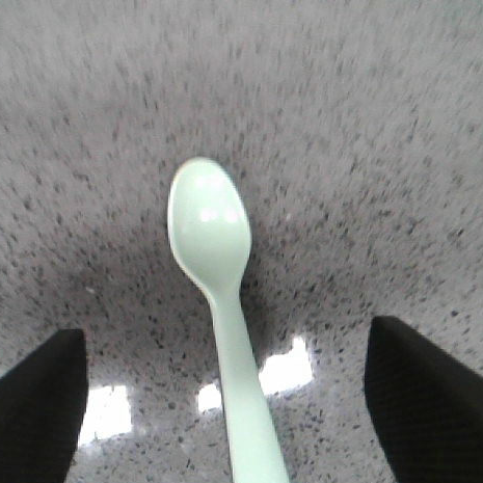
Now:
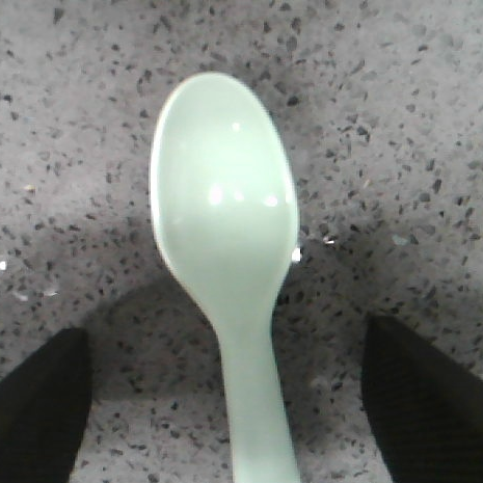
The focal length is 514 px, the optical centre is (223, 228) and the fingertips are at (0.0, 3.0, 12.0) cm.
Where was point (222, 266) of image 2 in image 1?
[209, 258]
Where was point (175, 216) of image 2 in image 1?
[181, 230]
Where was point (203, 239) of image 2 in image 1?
[197, 243]
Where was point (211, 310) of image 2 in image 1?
[203, 284]
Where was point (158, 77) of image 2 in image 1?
[169, 163]
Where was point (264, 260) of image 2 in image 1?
[233, 252]
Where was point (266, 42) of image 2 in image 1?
[226, 144]
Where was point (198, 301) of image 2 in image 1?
[195, 280]
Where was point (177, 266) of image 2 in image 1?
[182, 260]
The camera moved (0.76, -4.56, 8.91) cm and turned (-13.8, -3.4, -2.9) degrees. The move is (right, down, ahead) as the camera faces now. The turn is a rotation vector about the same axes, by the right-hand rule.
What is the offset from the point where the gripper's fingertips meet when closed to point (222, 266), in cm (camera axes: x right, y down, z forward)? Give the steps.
Match in image 1: (209, 258)
Lens distortion: small
With the camera's turn undone = (209, 258) rotated by (13.8, 3.4, 2.9) degrees = (241, 133)
Shift in y = 133 - 266 = -133 px
Pixels from centre = 133 - 228 = -95 px
Depth = (focal length × move down - pixels from centre × move ahead) / shift = (514 × (-4.56) - (-95) × 8.91) / (-133) = (-2343.84 - (-846.45)) / (-133) = -1497.39 / (-133) = 11.3 cm
Right of the camera = (x - centre x) × depth / focal length = (222 - 223) × 11.3 / 514 = 0.0 cm
Down from the camera = (y - centre y) × depth / focal length = (266 - 228) × 11.3 / 514 = 0.8 cm
From the fingertips = (right, down, depth) - fingertips = (0.0, 0.8, 11.3) - (0.0, 3.0, 12.0) = (0.0, -2.2, -0.7) cm
Would the fingertips close on that exact spot? no
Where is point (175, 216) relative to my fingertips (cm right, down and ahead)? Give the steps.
Match in image 1: (181, 230)
Lens distortion: small
With the camera's turn undone = (181, 230) rotated by (13.8, 3.4, 2.9) degrees = (214, 103)
Shift in y = 103 - 216 = -113 px
Pixels from centre = 103 - 228 = -125 px
Depth = (focal length × move down - pixels from centre × move ahead) / shift = (514 × (-4.56) - (-125) × 8.91) / (-113) = (-2343.84 - (-1113.75)) / (-113) = -1230.09 / (-113) = 10.9 cm
Right of the camera = (x - centre x) × depth / focal length = (175 - 223) × 10.9 / 514 = -1.0 cm
Down from the camera = (y - centre y) × depth / focal length = (216 - 228) × 10.9 / 514 = -0.3 cm
From the fingertips = (right, down, depth) - fingertips = (-1.0, -0.3, 10.9) - (0.0, 3.0, 12.0) = (-1.0, -3.3, -1.1) cm
Would the fingertips close on that exact spot? no
